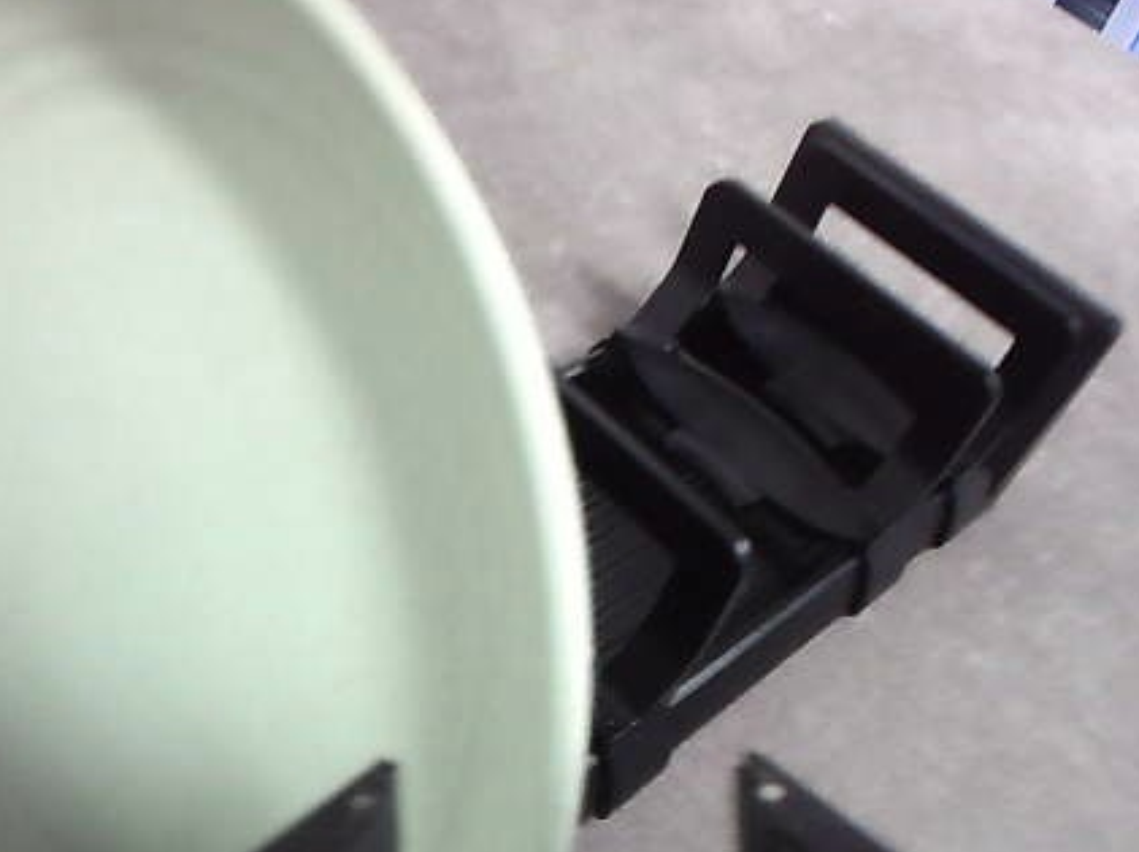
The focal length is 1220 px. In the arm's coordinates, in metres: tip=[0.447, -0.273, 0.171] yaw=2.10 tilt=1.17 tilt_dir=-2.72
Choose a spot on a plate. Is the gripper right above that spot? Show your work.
Plate: at (136, 496)
Spot straight below the gripper: (558, 826)
Gap right in the picture ≈ -0.062 m
Gap up in the picture ≈ 0.069 m
Picture right, in the arm's axes = (cos(yaw), sin(yaw)) = (cos(2.10), sin(2.10)) = (-0.505, 0.863)
Picture up, in the arm's axes = (-sin(yaw), cos(yaw)) = (-0.863, -0.505)
Move = gap right * picture right + gap up * picture up = -0.062 * (-0.505, 0.863) + 0.069 * (-0.863, -0.505) = (-0.028, -0.088) m
New position = tip + move = (0.447, -0.273) + (-0.028, -0.088) = (0.419, -0.361) m
Distance to move = sqrt((-0.028)^2 + (-0.088)^2) = 0.092 m
Lined up (within 0.02 m)? 0.092 >= 0.02, so no
